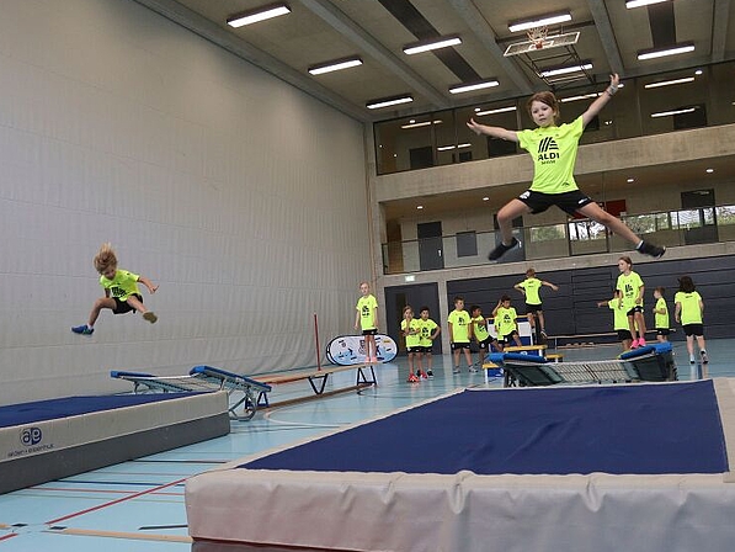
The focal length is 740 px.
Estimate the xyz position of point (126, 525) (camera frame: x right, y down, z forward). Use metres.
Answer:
(-1.58, 1.64, 4.87)

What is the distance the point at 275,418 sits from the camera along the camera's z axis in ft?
34.0

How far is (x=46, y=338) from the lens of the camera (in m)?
12.7

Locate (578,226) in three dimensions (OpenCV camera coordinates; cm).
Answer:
(696, -165, 2461)

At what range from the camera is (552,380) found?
881 centimetres

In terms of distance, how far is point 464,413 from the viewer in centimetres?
472

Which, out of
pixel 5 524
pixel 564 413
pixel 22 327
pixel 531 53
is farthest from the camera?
pixel 531 53

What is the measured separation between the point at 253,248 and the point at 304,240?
2860 millimetres

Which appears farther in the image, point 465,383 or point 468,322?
point 468,322

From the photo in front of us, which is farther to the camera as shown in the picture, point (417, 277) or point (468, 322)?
point (417, 277)

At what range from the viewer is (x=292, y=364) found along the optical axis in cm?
2071

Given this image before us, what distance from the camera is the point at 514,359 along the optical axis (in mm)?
8577

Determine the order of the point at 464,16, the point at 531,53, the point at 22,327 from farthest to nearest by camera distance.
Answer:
the point at 531,53 → the point at 464,16 → the point at 22,327

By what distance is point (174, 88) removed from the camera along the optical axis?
55.2ft

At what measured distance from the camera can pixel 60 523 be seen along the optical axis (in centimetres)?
511

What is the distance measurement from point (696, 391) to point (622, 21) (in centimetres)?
1775

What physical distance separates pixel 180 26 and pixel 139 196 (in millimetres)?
4639

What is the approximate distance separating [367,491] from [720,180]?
28253 mm

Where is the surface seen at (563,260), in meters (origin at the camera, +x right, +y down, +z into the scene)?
(6.43, -0.51, 24.43)

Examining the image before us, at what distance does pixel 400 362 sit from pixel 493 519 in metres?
20.8

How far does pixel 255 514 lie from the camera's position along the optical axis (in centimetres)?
289

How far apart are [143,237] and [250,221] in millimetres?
4349

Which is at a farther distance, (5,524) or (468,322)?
(468,322)
